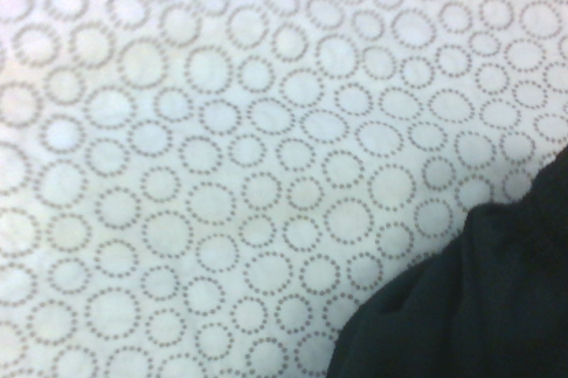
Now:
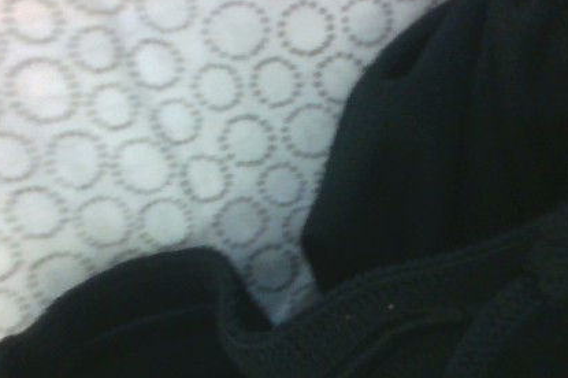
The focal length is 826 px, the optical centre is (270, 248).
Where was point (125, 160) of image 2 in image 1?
[167, 372]
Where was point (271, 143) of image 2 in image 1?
[285, 362]
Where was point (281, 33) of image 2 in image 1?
[301, 277]
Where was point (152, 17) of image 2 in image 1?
[206, 261]
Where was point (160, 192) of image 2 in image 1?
out of view
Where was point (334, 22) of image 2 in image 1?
[340, 271]
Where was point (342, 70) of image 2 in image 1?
[344, 307]
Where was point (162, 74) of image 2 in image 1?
[207, 303]
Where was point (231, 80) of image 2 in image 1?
[261, 310]
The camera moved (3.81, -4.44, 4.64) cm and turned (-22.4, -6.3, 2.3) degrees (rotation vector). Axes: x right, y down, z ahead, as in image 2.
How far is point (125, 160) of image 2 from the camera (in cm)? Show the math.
In image 1: (167, 372)
Lens distortion: small
Without the rotation = (167, 372) rotated by (22.4, 6.3, -2.3) degrees = (257, 46)
Shift in x = 257 - 125 = 132 px
Pixels from centre = 257 - 270 = -13 px
Depth = (focal length × move right - pixels from centre × move ahead) / shift = (826 × 3.81 - (-13) × 4.64) / 132 = (3147.06 - (-60.32)) / 132 = 3207.38 / 132 = 24.3 cm
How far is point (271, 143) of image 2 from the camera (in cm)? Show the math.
In image 1: (285, 362)
Lens distortion: small
Without the rotation = (285, 362) rotated by (22.4, 6.3, -2.3) degrees = (377, 30)
Shift in y = 30 - 143 = -113 px
Pixels from centre = 30 - 248 = -218 px
Depth = (focal length × move down - pixels from centre × move ahead) / shift = (826 × (-4.44) - (-218) × 4.64) / (-113) = (-3667.44 - (-1011.52)) / (-113) = -2655.92 / (-113) = 23.5 cm
